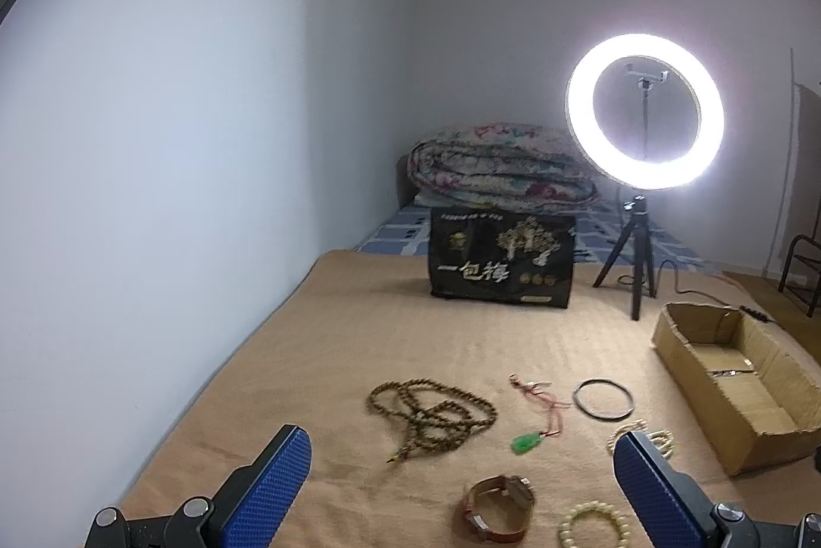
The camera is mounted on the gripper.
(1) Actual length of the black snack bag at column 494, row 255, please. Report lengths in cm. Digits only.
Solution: 23.2
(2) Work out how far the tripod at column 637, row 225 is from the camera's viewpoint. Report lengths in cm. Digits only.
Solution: 54.9
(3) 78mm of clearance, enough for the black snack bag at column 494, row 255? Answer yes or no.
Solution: no
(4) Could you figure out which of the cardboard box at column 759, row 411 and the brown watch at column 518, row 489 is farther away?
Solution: cardboard box
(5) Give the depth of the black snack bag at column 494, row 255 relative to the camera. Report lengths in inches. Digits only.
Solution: 22.6
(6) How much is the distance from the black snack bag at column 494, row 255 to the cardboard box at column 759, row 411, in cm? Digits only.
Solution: 45.5
